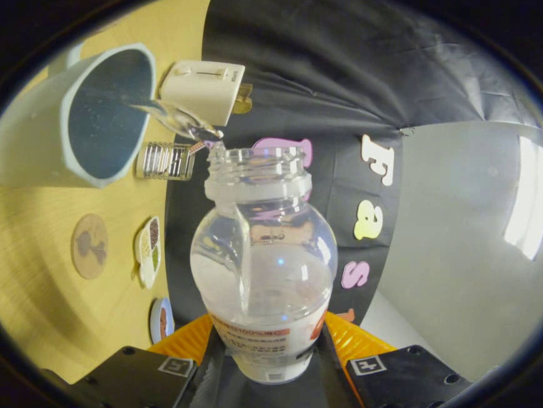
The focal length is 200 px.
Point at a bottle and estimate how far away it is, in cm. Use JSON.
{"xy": [263, 250], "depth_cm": 7.4}
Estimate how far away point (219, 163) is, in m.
0.07
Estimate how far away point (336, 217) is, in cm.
104.1
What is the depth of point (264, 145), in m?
0.84
